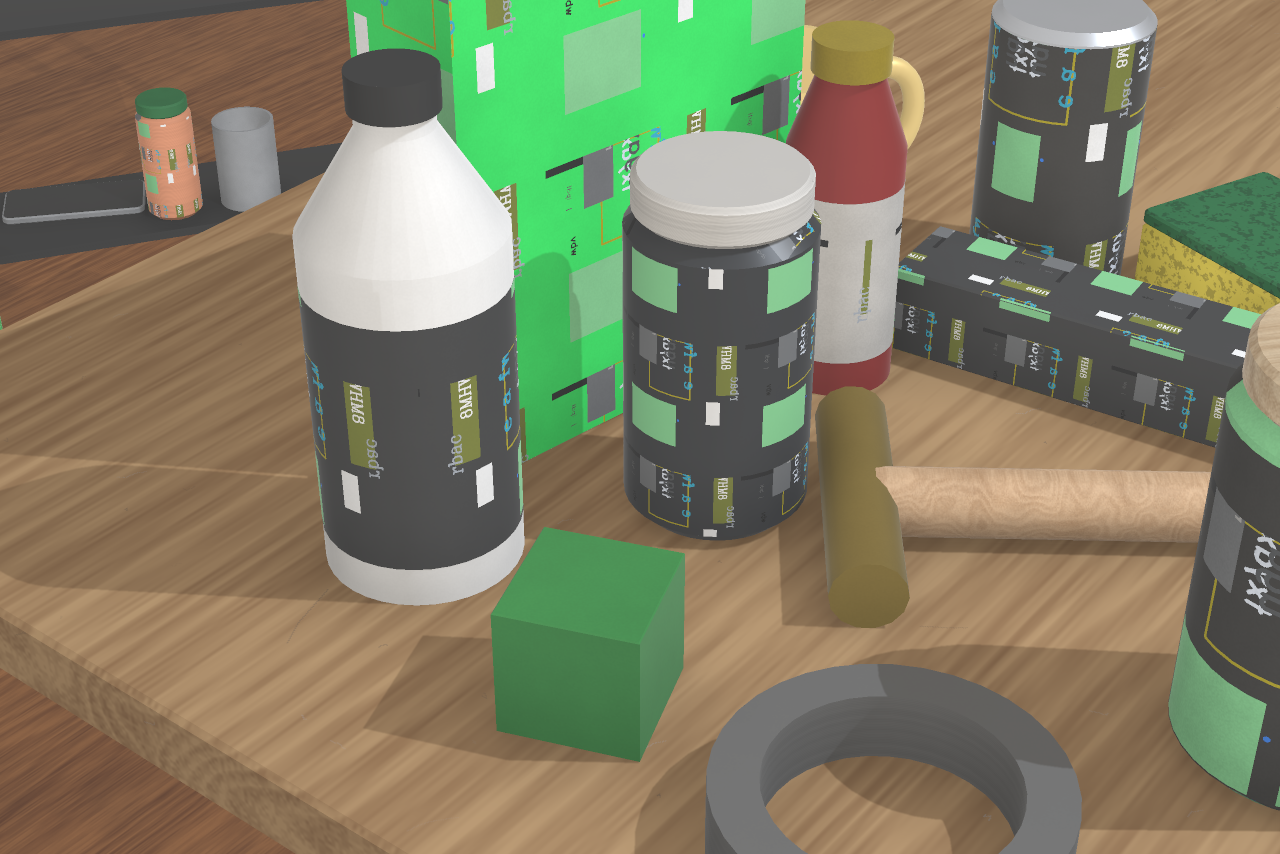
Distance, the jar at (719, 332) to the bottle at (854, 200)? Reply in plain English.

Approximately 4.5 inches.

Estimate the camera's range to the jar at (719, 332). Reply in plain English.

Close to 25.9 inches.

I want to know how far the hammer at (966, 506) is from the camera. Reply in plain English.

The depth is 27.4 inches.

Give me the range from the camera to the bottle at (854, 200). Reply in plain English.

Roughly 29.4 inches.

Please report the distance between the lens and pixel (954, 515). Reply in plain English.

Depth: 27.5 inches.

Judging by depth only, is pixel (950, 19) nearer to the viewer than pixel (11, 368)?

No

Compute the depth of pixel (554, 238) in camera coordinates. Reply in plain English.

About 28.1 inches.

